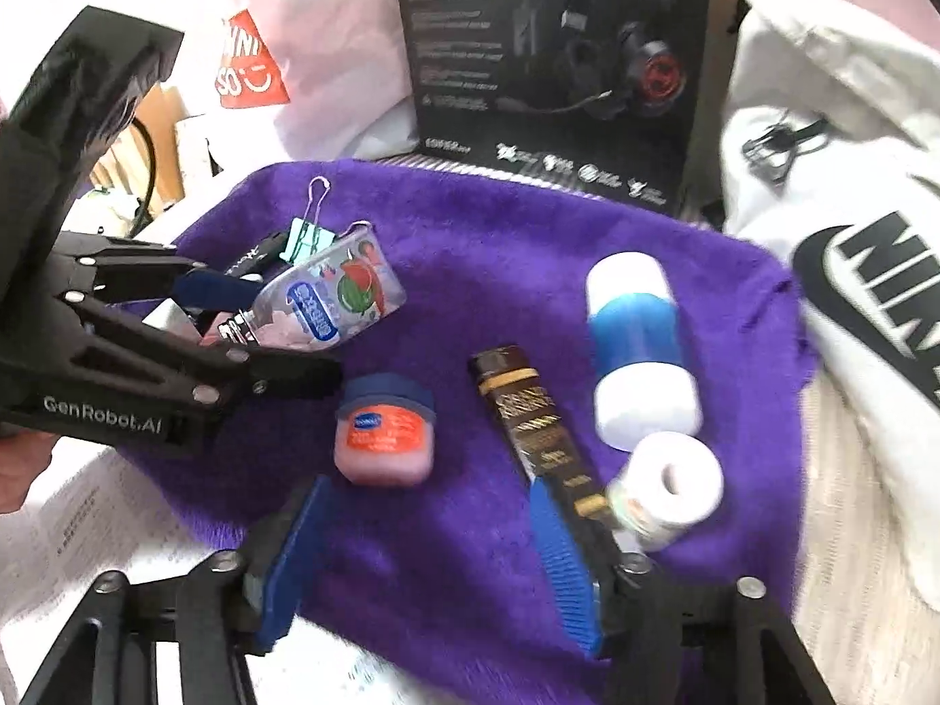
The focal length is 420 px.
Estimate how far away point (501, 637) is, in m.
0.11
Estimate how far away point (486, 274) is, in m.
0.21
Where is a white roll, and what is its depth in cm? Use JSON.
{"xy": [668, 486], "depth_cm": 10.3}
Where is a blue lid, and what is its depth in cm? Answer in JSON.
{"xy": [374, 385], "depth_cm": 14.4}
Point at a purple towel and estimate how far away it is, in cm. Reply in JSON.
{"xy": [434, 578], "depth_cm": 12.2}
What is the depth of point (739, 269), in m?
0.15
